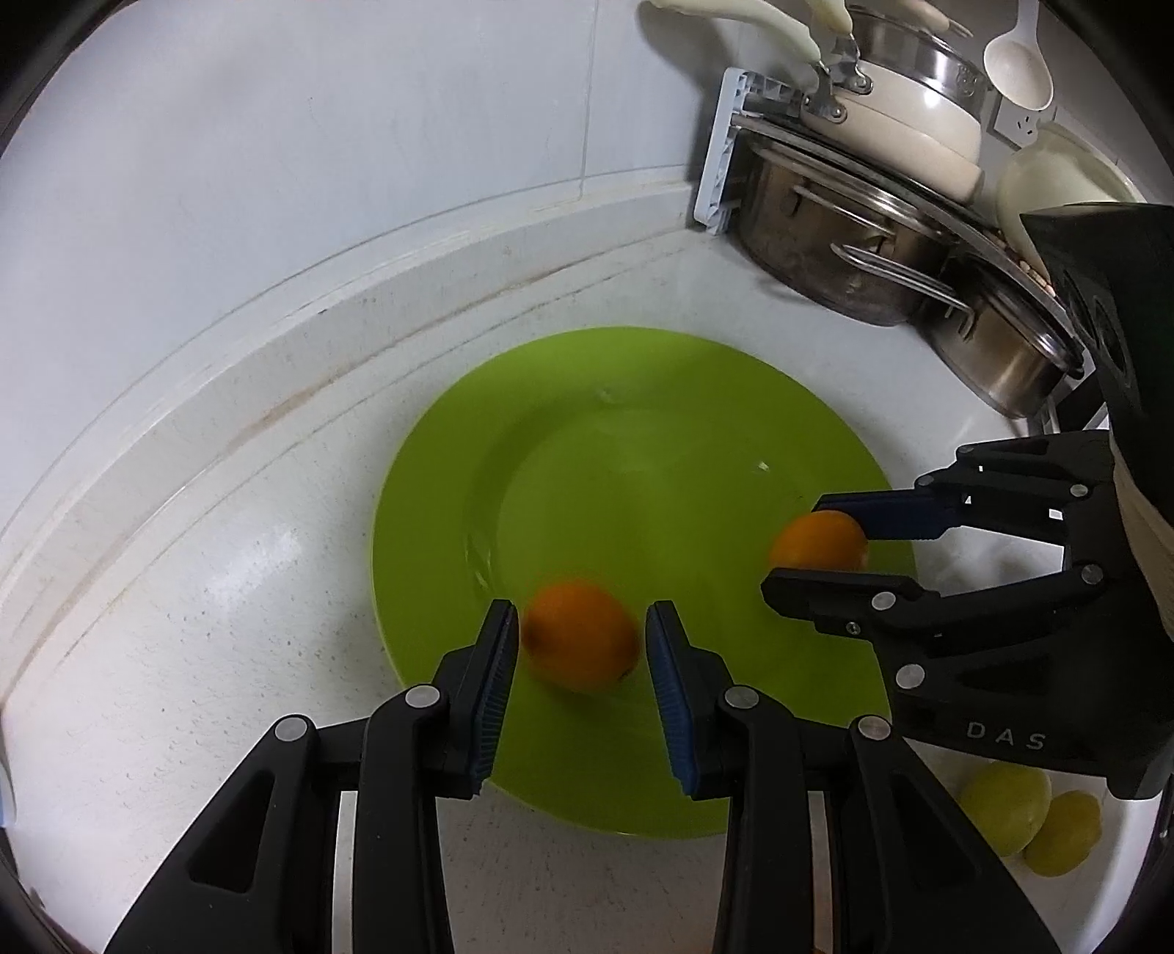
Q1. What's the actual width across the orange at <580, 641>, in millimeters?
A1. The orange at <580, 641>: about 35 millimeters.

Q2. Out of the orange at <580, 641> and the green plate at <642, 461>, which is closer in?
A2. The orange, by the look of it.

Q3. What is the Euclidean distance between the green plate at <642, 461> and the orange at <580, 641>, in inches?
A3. I get 3.8 inches.

